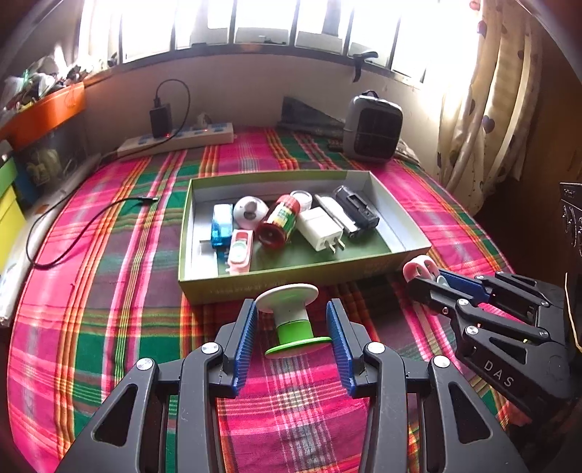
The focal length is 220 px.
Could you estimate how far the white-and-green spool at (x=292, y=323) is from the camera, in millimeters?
about 104 millimeters

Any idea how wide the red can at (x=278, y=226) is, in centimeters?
about 2.7 centimeters

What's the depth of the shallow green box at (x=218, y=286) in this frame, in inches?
about 6.3 inches

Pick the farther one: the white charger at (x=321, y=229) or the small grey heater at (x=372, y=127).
the small grey heater

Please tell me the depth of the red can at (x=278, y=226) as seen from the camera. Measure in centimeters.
about 20.3 centimeters

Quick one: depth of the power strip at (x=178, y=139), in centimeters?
about 37.0 centimeters

